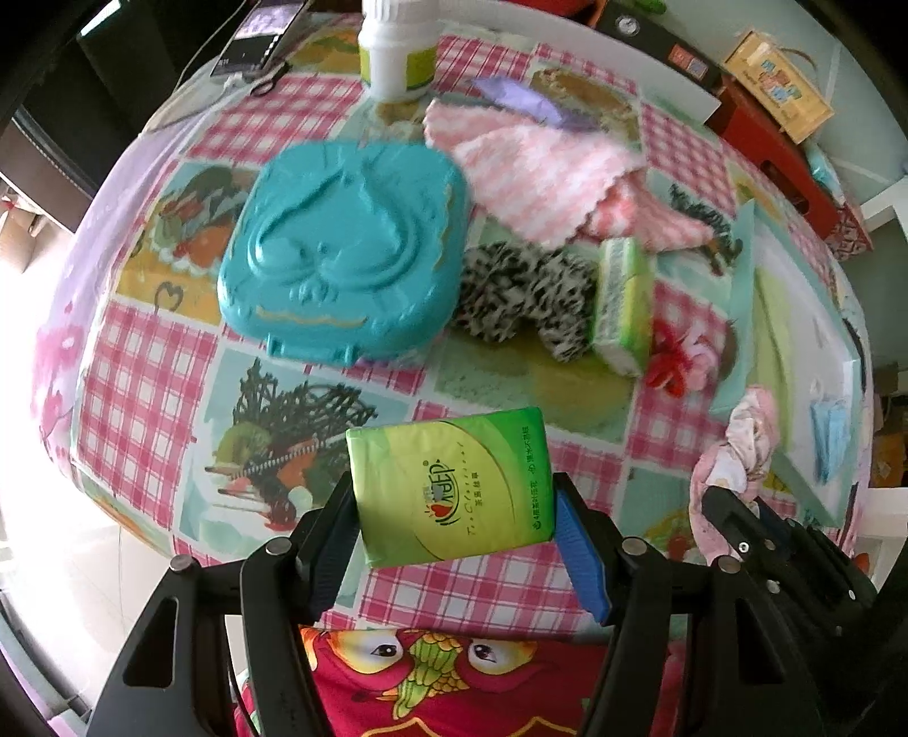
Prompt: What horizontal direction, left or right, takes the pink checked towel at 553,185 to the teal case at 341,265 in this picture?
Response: Left.

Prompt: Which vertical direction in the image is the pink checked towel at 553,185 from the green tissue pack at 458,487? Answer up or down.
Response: Up.

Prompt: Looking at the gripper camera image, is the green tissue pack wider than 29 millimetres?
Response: Yep.

